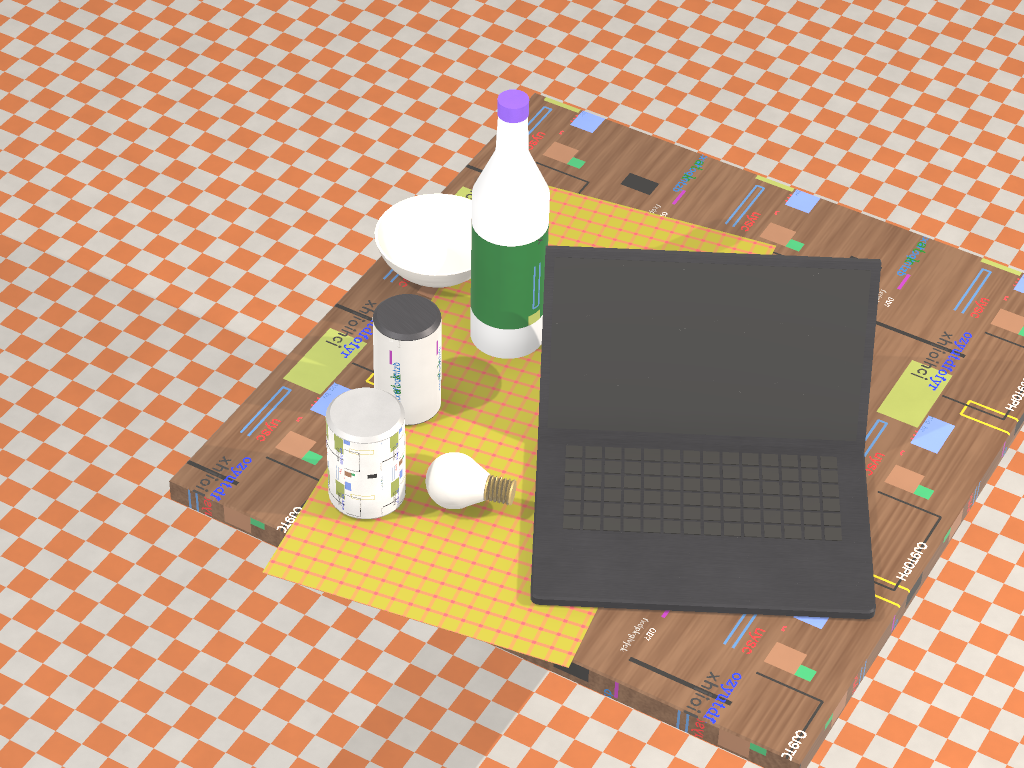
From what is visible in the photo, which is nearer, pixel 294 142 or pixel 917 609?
pixel 917 609

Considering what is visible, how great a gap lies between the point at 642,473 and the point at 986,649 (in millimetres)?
850

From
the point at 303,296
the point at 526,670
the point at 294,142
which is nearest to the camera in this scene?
the point at 526,670

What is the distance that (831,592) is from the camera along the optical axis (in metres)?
2.519

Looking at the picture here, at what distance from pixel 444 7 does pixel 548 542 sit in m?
1.838

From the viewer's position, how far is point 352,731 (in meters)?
3.195

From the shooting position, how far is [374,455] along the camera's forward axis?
2.528 meters

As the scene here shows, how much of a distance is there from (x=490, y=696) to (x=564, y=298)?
0.783 meters

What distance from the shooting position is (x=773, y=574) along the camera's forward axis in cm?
253.4

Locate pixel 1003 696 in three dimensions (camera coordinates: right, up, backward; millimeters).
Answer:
(587, -373, -3254)

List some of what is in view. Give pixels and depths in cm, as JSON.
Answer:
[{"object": "bowl", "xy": [428, 239], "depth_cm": 287.7}, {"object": "laptop", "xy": [705, 432], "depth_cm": 265.2}]

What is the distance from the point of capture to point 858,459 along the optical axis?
2645mm

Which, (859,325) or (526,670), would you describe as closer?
(859,325)

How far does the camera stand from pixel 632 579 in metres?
2.526

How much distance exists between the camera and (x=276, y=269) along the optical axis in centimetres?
378.4

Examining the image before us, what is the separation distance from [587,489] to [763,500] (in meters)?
0.168

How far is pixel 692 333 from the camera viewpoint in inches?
102.91

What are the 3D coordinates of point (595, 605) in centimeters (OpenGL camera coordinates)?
(7.7, -20.4, -251.2)
